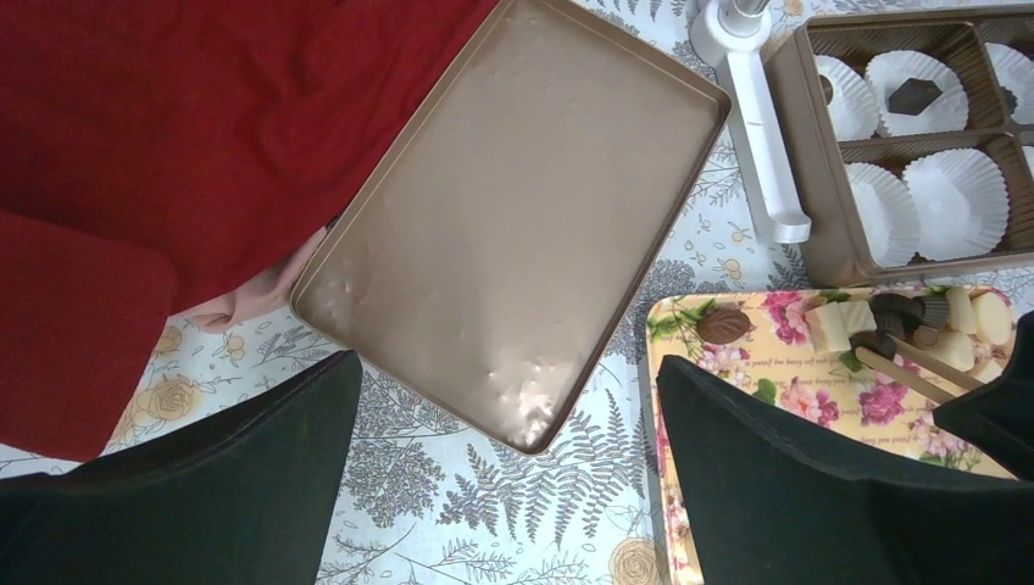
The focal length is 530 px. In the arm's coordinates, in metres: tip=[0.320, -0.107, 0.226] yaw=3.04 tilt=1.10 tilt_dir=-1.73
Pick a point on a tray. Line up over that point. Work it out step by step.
Tray: pixel (476, 271)
Spot straight below the gripper: (480, 396)
Offset right in the image ≈ -0.006 m
Offset up in the image ≈ 0.088 m
Image right, in the arm's axes = (cos(yaw), sin(yaw)) = (cos(3.04), sin(3.04)) = (-0.995, 0.101)
Image up, in the arm's axes = (-sin(yaw), cos(yaw)) = (-0.101, -0.995)
Move = offset right × image right + offset up × image up = -0.006 × (-0.995, 0.101) + 0.088 × (-0.101, -0.995) = (-0.003, -0.088) m
New position = tip + move = (0.320, -0.107) + (-0.003, -0.088) = (0.317, -0.195) m
Length of the move = √((-0.003)² + (-0.088)²) = 0.088 m
Lined up before moving (within 0.02 m)? 0.088 ≥ 0.02, so no
